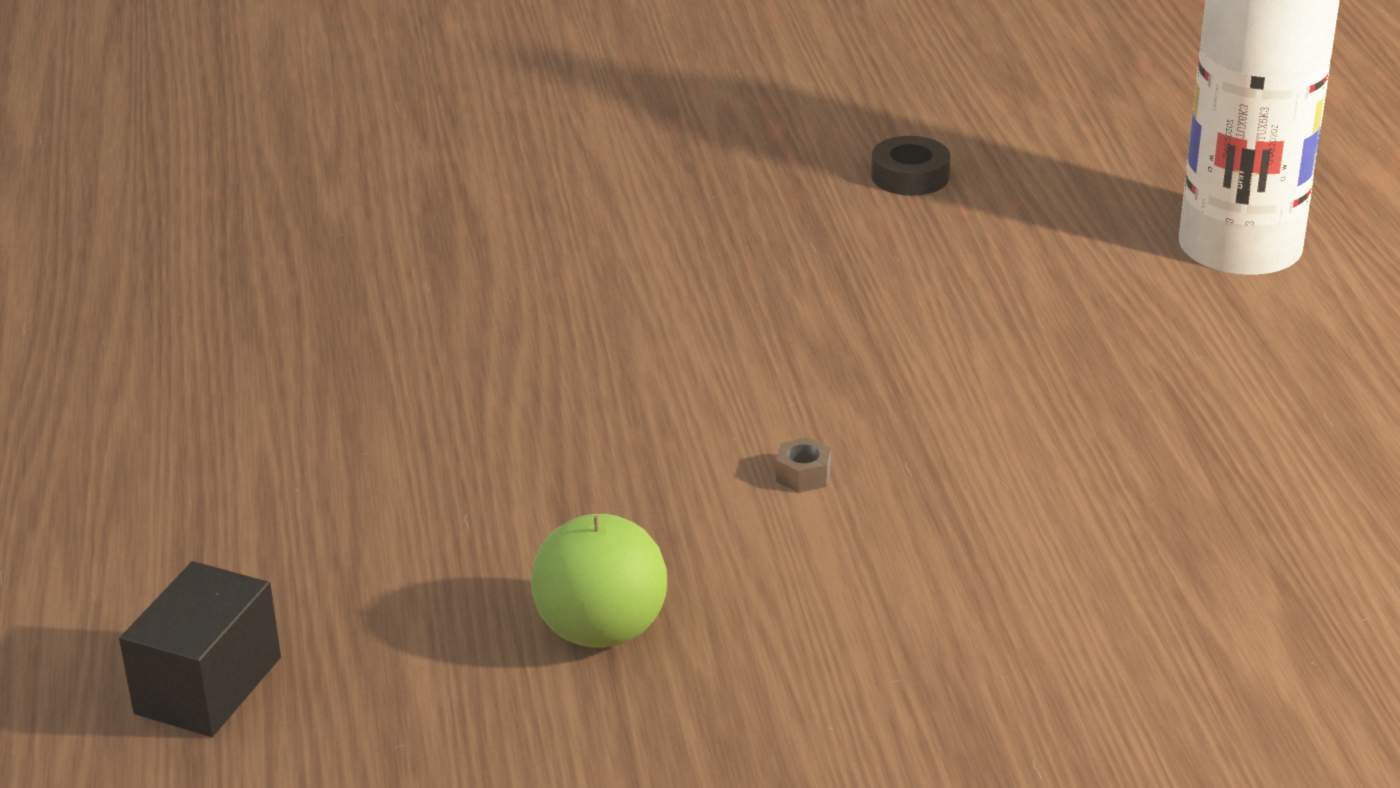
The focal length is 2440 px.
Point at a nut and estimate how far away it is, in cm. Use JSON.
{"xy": [803, 464], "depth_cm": 151.3}
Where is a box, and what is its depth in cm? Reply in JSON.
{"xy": [200, 648], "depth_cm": 131.4}
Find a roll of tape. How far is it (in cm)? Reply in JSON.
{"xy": [910, 165], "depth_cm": 182.1}
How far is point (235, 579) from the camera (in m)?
1.363
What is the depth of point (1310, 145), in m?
1.680
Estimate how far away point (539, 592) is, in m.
1.372
